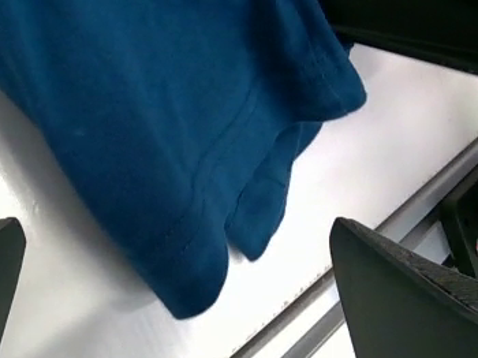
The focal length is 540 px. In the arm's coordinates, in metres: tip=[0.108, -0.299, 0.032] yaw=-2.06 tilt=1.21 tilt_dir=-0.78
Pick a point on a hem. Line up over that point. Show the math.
Hem: at (195, 286)
Going straight down, the gripper lands at: (149, 235)
Error right in the image ≈ 0.016 m
Error up in the image ≈ -0.014 m
Image right, in the arm's axes = (cos(yaw), sin(yaw)) = (cos(-2.06), sin(-2.06)) = (-0.470, -0.883)
Image up, in the arm's axes = (-sin(yaw), cos(yaw)) = (0.883, -0.470)
Move = error right * image right + error up * image up = 0.016 * (-0.470, -0.883) + (-0.014) * (0.883, -0.470) = (-0.020, -0.008) m
Target = tip + move = (0.108, -0.299) + (-0.020, -0.008) = (0.088, -0.307) m
Distance to move = sqrt((-0.020)^2 + (-0.008)^2) = 0.022 m
Lined up already (within 0.02 m)? 0.022 >= 0.02, so no
